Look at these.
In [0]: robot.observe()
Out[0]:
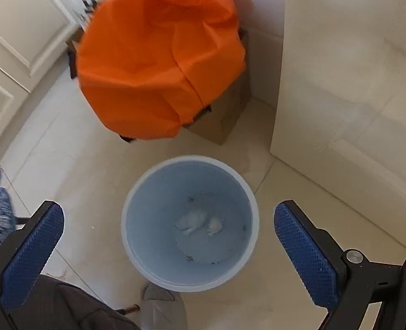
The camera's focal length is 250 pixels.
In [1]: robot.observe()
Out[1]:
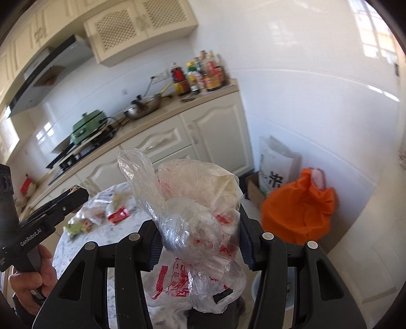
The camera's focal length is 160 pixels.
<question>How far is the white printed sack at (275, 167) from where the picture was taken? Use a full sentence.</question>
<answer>The camera's distance to the white printed sack at (275, 167) comes out to 70.3 centimeters.</answer>
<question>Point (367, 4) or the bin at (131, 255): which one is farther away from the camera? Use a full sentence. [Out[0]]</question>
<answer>Seen from the camera, of point (367, 4) and the bin at (131, 255) the further one is the bin at (131, 255).</answer>
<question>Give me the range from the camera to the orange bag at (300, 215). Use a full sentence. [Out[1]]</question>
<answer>The camera is separated from the orange bag at (300, 215) by 54.8 centimeters.</answer>
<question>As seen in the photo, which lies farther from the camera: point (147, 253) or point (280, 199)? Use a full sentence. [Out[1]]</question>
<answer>Between point (147, 253) and point (280, 199), the more distant from the lens is point (280, 199).</answer>
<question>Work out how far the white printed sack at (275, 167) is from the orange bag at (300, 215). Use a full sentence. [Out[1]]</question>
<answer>The distance separating the white printed sack at (275, 167) and the orange bag at (300, 215) is roughly 26.7 centimeters.</answer>
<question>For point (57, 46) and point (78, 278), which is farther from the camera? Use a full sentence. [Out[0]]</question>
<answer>In terms of distance to the camera, between point (57, 46) and point (78, 278) the larger belongs to point (57, 46).</answer>
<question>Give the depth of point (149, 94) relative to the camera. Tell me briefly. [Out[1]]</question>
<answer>Measured from the camera, point (149, 94) is 120.1 centimeters away.</answer>
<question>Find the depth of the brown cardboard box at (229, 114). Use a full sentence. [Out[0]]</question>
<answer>Relative to the camera, the brown cardboard box at (229, 114) sits at a depth of 66.2 centimeters.</answer>
